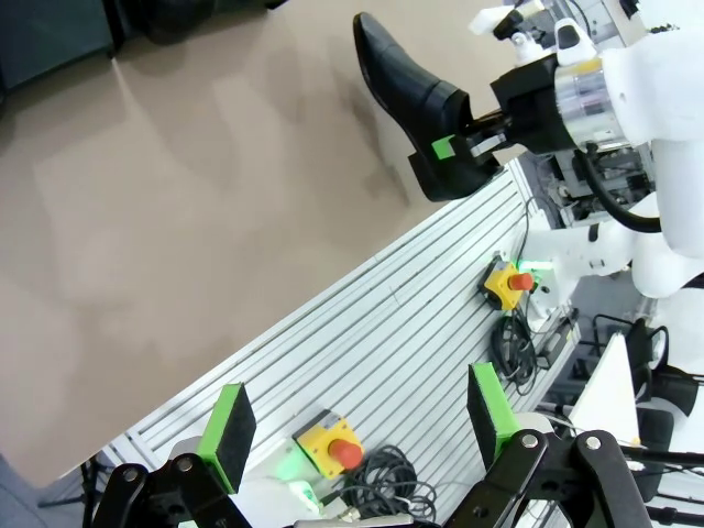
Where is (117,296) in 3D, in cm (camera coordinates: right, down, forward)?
(-23.7, 2.6, 34.8)

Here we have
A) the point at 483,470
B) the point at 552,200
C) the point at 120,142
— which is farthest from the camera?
the point at 552,200

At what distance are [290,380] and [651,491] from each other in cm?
166.0

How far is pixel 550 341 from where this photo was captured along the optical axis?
93.0 centimetres

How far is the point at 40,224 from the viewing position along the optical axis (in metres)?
0.305

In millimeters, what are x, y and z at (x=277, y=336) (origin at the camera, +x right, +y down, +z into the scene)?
(-116, 98, 583)

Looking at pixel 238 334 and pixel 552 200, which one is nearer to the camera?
pixel 238 334

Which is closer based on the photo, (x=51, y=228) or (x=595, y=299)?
(x=51, y=228)

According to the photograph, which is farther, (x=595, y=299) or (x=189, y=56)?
(x=595, y=299)

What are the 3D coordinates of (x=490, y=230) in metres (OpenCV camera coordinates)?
(0.302, -0.089, 0.859)

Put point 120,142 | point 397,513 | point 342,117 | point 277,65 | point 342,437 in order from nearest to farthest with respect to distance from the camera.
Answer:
point 120,142 < point 277,65 < point 342,117 < point 342,437 < point 397,513

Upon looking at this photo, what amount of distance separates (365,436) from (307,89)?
555 mm

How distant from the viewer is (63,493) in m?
0.743

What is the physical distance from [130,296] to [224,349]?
0.377 feet

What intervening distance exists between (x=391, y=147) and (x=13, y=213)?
0.481 m

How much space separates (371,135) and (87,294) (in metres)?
0.405

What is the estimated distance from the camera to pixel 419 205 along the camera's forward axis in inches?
22.35

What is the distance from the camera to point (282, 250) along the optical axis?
450 millimetres

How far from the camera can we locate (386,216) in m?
0.533

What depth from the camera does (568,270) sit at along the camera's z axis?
0.808m

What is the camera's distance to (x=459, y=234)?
31.61 inches

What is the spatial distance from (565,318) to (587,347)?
5.861ft

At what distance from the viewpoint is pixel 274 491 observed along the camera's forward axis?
506 mm
